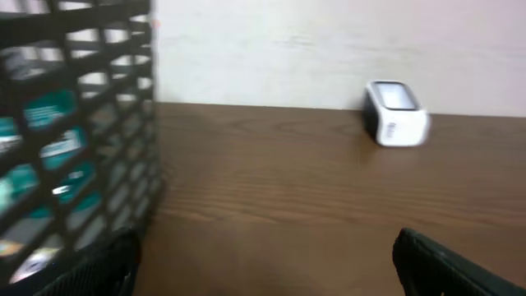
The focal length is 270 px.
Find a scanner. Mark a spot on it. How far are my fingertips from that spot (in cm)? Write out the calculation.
Where the fingertips would meet: at (262, 243), depth ≈ 9.5 cm
Scanner: at (396, 113), depth ≈ 46.4 cm
Ahead = object depth - fingertip depth = 46.4 - 9.5 = 36.9 cm
Right of the fingertips ≈ 23.1 cm
Down from the fingertips ≈ -9.4 cm
Total distance = √(ahead² + right² + down²) = √(36.9² + 23.1² + (-9.4)²) = 44.5 cm
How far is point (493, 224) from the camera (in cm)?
33.4
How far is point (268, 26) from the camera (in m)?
0.533
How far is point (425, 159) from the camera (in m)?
0.456
